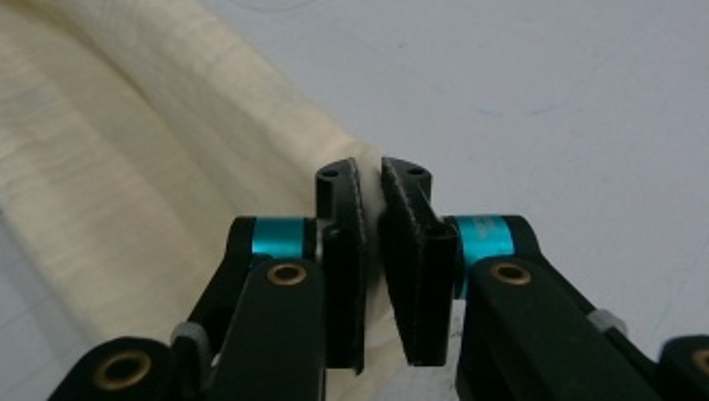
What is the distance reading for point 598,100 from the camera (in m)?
0.22

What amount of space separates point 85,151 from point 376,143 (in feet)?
0.38

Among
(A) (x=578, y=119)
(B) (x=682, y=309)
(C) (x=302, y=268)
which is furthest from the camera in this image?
(A) (x=578, y=119)

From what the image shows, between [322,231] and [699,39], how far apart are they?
26.4 centimetres

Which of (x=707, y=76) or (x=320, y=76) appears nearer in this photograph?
(x=320, y=76)

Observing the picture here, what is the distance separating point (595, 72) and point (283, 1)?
0.532 feet

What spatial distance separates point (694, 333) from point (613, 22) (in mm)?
175

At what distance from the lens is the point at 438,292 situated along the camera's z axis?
8.0cm

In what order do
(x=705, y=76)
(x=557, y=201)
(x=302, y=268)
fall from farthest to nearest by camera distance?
1. (x=705, y=76)
2. (x=557, y=201)
3. (x=302, y=268)

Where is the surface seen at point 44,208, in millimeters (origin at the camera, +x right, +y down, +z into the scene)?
(-110, 3, 157)

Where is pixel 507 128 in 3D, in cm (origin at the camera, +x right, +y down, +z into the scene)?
(6.4, -3.1, 20.1)

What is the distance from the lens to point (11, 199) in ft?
0.52

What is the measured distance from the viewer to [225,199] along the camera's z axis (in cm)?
16.6

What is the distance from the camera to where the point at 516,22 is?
0.822 ft

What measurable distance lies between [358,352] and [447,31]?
20.2 centimetres

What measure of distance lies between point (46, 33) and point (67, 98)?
0.05m

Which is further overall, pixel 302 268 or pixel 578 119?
pixel 578 119

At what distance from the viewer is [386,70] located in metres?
0.22

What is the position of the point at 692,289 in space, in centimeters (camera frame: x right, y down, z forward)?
(11.0, 2.9, 16.1)

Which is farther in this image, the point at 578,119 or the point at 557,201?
the point at 578,119

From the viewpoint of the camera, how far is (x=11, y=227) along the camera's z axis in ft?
0.50

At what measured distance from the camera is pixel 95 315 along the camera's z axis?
0.13 metres

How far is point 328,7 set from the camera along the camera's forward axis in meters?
0.25
